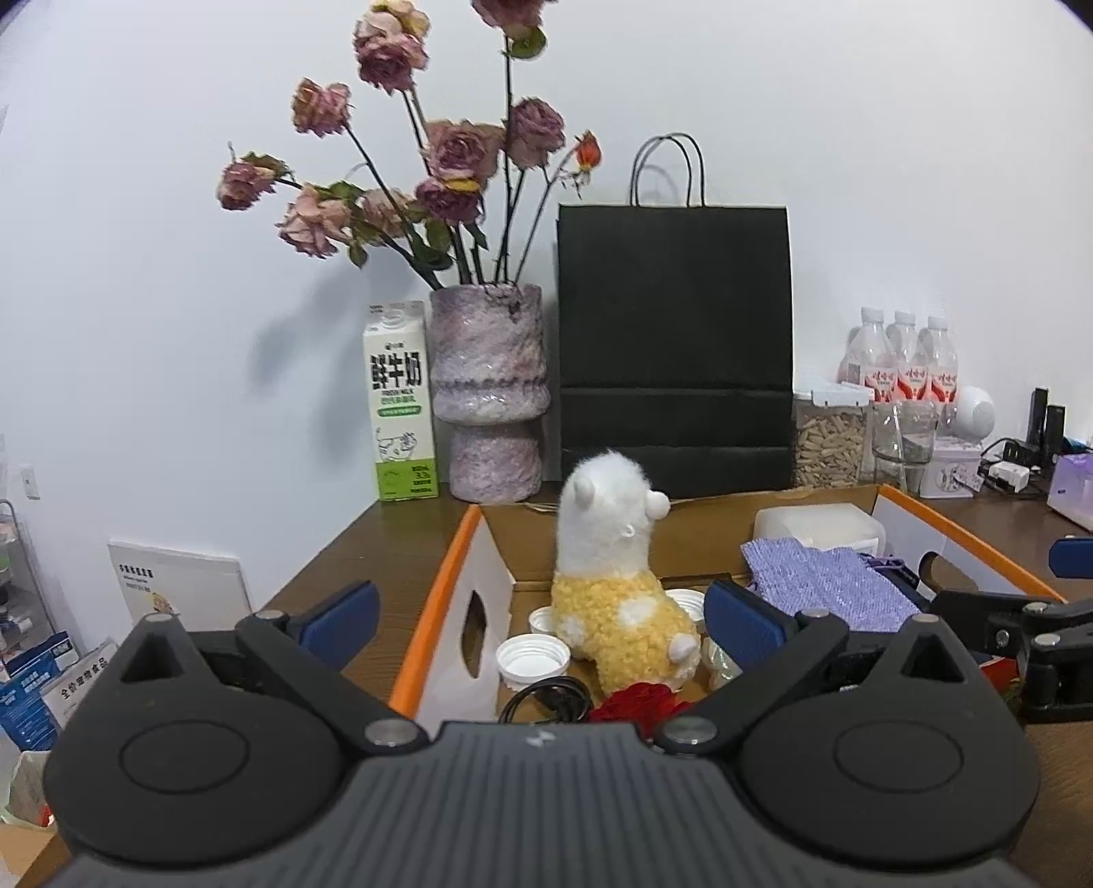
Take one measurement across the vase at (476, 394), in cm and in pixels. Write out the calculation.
True span ≈ 12.8 cm
Endpoints: (433, 398), (548, 388)
Span in the image = √((548 - 433)² + (398 - 388)²) = 115 px
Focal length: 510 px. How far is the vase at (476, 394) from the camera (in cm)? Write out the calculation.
Depth = focal length × true span / span in the image = 510 × 12.8 / 115 = 56.8 cm
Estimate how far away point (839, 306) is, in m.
0.583
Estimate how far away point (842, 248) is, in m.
0.561
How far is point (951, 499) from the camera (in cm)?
48.7
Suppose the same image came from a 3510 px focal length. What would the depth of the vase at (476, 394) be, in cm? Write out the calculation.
Depth = focal length × true span / span in the image = 3510 × 12.8 / 115 = 390.7 cm
